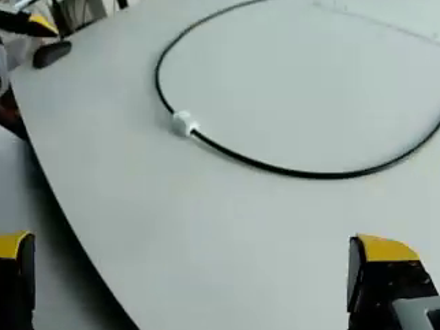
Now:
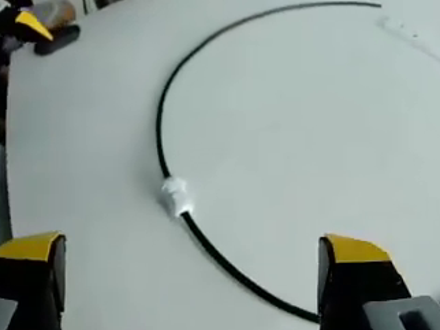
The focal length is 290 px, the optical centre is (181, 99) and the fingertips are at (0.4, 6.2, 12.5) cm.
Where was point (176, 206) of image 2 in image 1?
[186, 127]
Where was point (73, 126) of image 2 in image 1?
[85, 104]
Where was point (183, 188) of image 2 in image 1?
[188, 114]
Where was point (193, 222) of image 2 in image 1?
[201, 134]
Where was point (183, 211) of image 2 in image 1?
[192, 129]
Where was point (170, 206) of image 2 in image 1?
[182, 130]
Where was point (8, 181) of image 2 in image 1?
[36, 154]
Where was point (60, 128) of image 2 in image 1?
[75, 107]
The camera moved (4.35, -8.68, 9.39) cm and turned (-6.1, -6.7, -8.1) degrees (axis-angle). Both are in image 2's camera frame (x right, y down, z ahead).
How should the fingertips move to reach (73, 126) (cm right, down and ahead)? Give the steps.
In image 1: (85, 104)
Lens distortion: small
With the camera's turn undone = (85, 104) rotated by (6.1, 6.7, 8.1) degrees = (123, 63)
Disparity in y = 63 - 126 = -63 px
Pixels from centre = 63 - 99 = -36 px
Depth = (focal length * move down - pixels from centre * move ahead) / disparity = (290 * (-8.68) - (-36) * 9.39) / (-63) = (-2517.2 - (-338.04)) / (-63) = -2179.16 / (-63) = 34.6 cm
Right of the camera ~ -13.6 cm
Down from the camera ~ 3.4 cm
Offset = (right, down, depth) - fingertips = (-13.6, 3.4, 34.6) - (0.4, 6.2, 12.5) = (-14.0, -2.8, 22.1) cm
Would the fingertips close on that exact spot? no
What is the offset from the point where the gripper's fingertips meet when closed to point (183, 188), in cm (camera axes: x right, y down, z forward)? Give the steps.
In image 1: (188, 114)
Lens distortion: small
With the camera's turn undone = (188, 114) rotated by (6.1, 6.7, 8.1) degrees = (222, 86)
Disparity in y = 86 - 188 = -102 px
Pixels from centre = 86 - 99 = -13 px
Depth = (focal length * move down - pixels from centre * move ahead) / disparity = (290 * (-8.68) - (-13) * 9.39) / (-102) = (-2517.2 - (-122.07)) / (-102) = -2395.13 / (-102) = 23.5 cm
Right of the camera ~ 0.2 cm
Down from the camera ~ 7.4 cm
Offset = (right, down, depth) - fingertips = (0.2, 7.4, 23.5) - (0.4, 6.2, 12.5) = (-0.2, 1.2, 11.0) cm
Would the fingertips close on that exact spot? no
